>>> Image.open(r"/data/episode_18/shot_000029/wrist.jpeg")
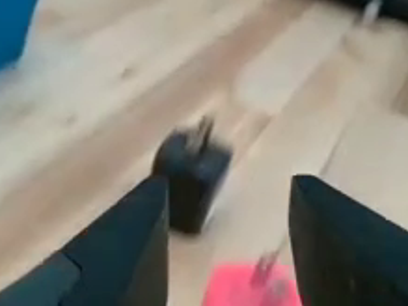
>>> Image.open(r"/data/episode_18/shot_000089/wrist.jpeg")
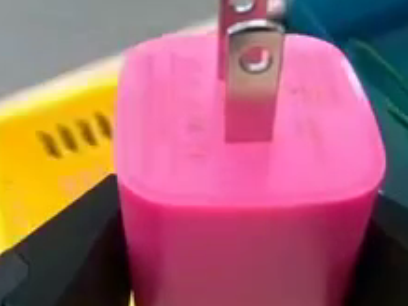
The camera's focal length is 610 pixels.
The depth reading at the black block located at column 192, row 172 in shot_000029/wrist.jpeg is 12 inches.
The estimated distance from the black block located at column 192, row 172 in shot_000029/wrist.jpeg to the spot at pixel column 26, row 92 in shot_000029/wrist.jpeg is 6 inches.
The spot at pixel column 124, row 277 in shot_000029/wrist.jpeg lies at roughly 3 inches from the camera.
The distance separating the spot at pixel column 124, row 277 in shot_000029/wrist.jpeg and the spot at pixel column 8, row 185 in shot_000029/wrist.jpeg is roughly 10 inches.
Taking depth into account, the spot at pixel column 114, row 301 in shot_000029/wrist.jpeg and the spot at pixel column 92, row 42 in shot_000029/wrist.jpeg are 16 inches apart.
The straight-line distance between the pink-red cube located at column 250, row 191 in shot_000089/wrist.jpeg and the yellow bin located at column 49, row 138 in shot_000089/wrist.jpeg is 6 inches.
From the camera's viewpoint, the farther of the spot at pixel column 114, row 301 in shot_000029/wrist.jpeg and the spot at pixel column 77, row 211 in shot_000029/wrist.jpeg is the spot at pixel column 77, row 211 in shot_000029/wrist.jpeg.
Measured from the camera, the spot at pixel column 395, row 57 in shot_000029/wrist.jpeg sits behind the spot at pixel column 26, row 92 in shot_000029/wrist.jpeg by 10 inches.
